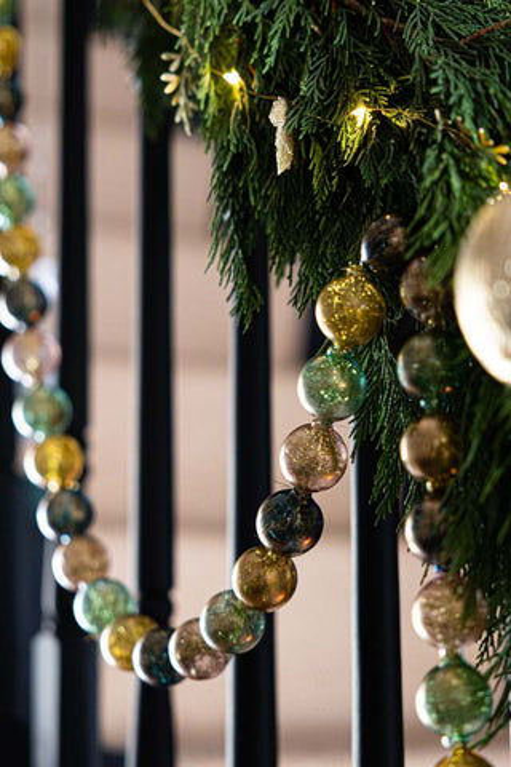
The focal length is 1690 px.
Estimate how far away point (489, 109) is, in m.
0.606
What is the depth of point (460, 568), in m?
0.617
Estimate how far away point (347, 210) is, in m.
0.703
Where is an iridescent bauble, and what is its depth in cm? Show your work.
Position in the image: (454, 700)
Edges: (449, 657), (459, 742)
Size in the image = √((459 − 449)² + (742 − 657)²) = 86 px
Actual size ≈ 3.1 cm
Distance from the camera = focal length × actual size / size in the image = 1690 × 3.1 / 86 = 60.9 cm
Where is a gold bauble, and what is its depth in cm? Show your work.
Position in the image: (350, 310)
Edges: (345, 350), (355, 267)
Size in the image = √((355 − 345)² + (350 − 267)²) = 84 px
Actual size ≈ 3.3 cm
Distance from the camera = focal length × actual size / size in the image = 1690 × 3.3 / 84 = 66.4 cm
